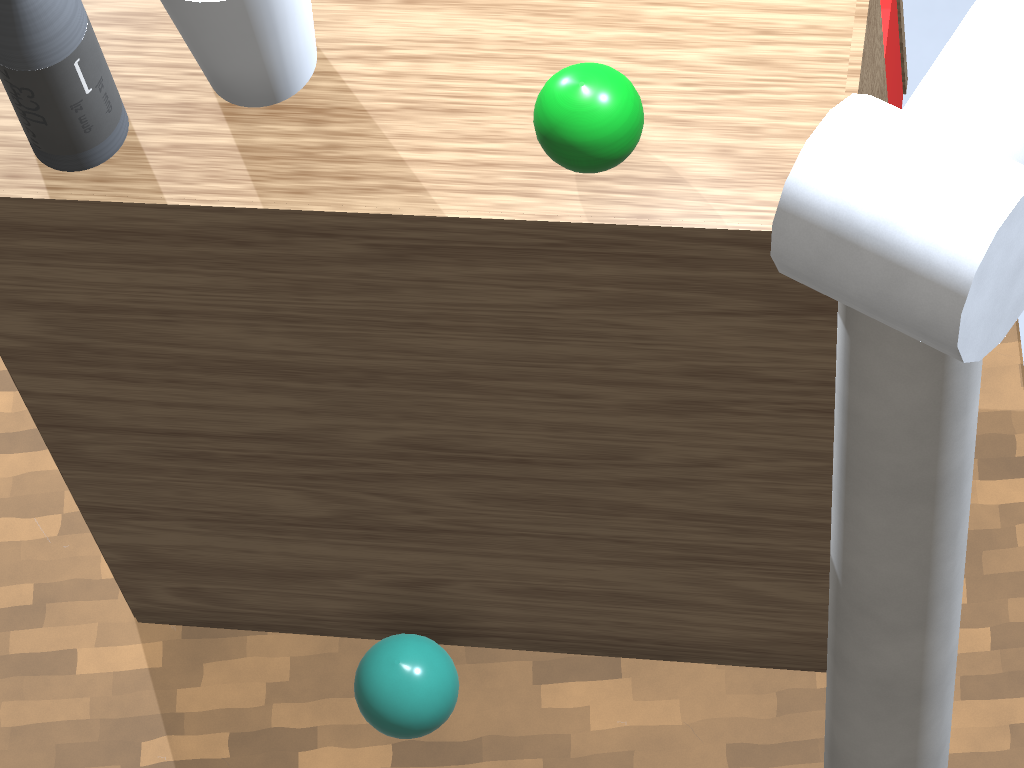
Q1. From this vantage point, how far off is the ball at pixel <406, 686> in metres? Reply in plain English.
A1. From the viewpoint of this photo, the ball at pixel <406, 686> is 1.98 m away.

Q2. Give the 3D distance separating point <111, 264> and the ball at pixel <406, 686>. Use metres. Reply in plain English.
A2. From point <111, 264> to the ball at pixel <406, 686> it is 0.39 m.

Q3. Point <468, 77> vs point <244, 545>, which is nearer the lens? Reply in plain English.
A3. Of point <468, 77> and point <244, 545>, the lower depth value goes to point <468, 77>.

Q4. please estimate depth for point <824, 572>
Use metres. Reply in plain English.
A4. Point <824, 572> has a depth from the camera of 1.91 m.

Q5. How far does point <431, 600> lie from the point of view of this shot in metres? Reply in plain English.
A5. Point <431, 600> has a depth from the camera of 2.02 m.

